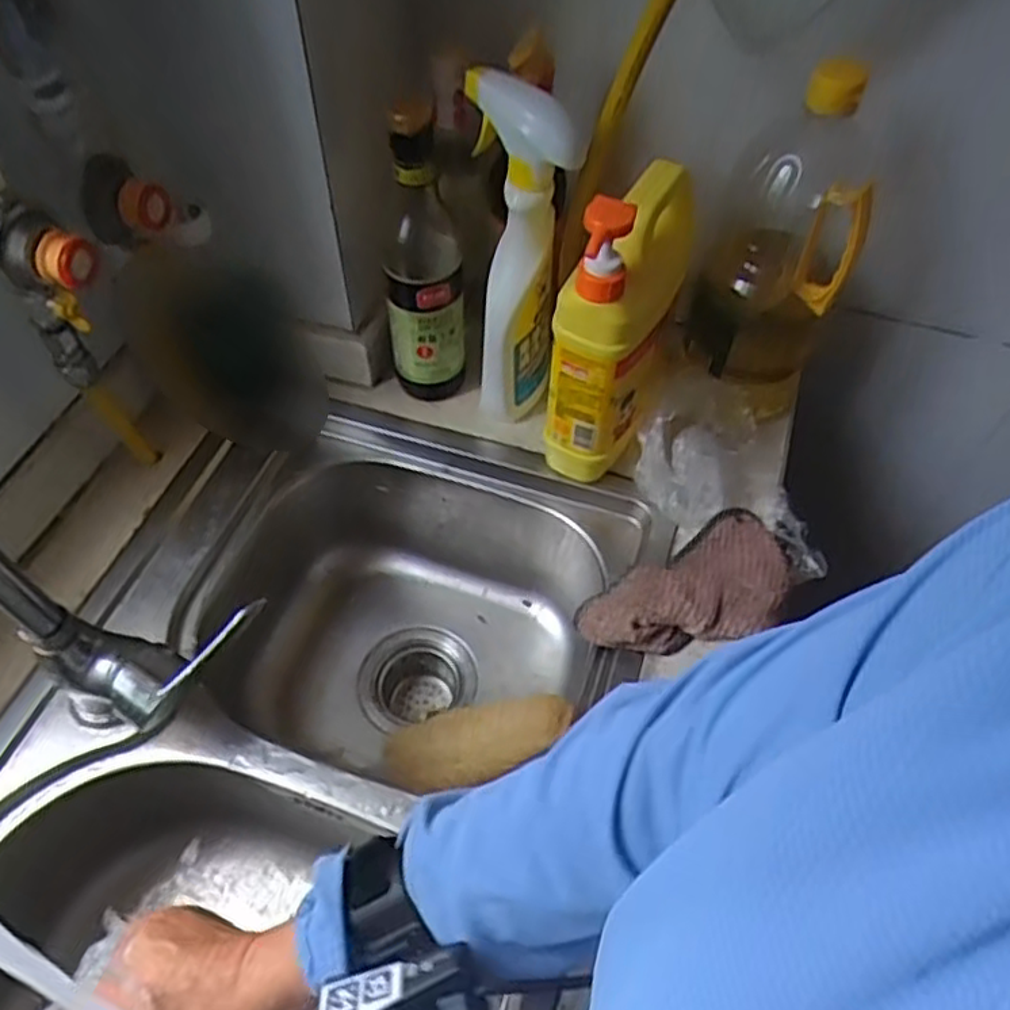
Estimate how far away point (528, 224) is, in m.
0.610
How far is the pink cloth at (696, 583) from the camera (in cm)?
61.4
